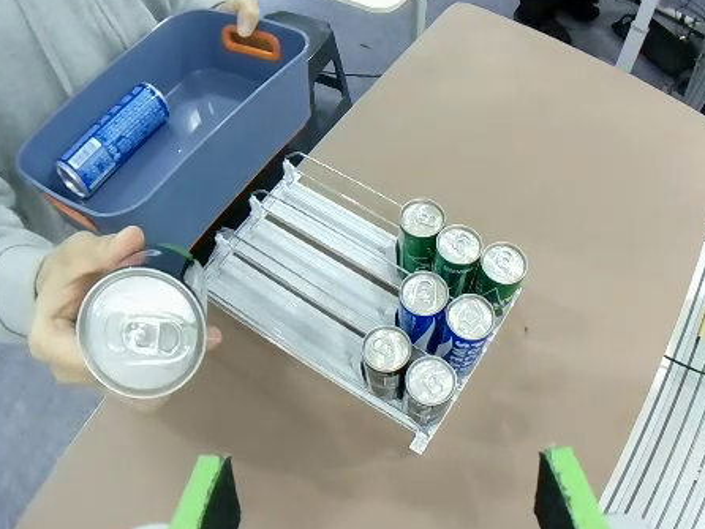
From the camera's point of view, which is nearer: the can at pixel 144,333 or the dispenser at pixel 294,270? can
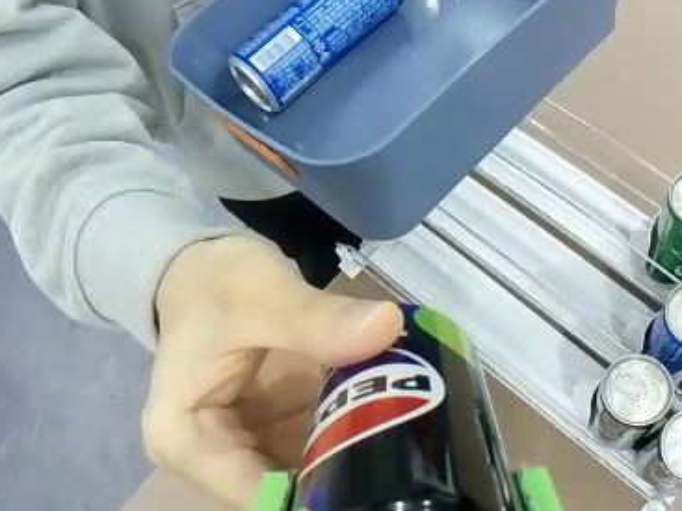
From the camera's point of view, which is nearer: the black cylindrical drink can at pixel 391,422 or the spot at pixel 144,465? black cylindrical drink can at pixel 391,422
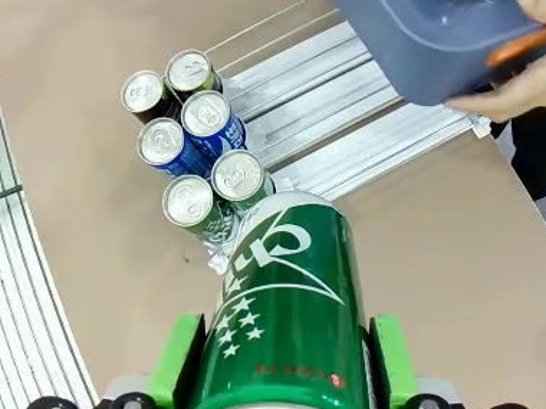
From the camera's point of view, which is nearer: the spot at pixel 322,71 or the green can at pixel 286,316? green can at pixel 286,316
